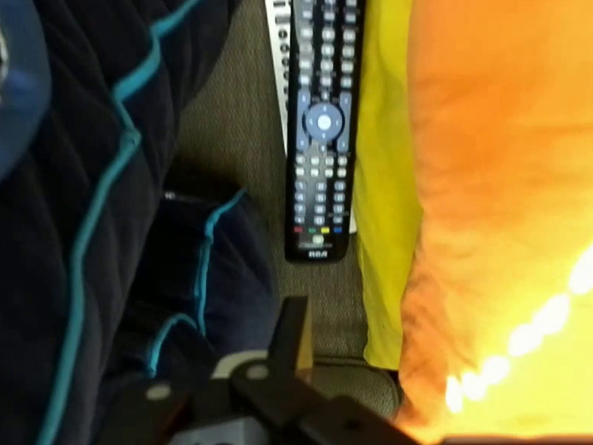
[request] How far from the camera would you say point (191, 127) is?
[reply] about 43.2 cm
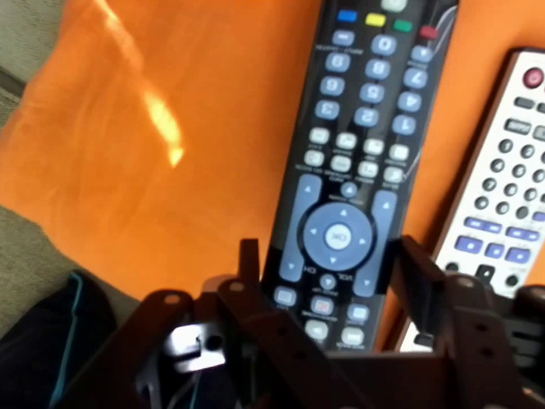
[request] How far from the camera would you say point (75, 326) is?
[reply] about 38.9 cm
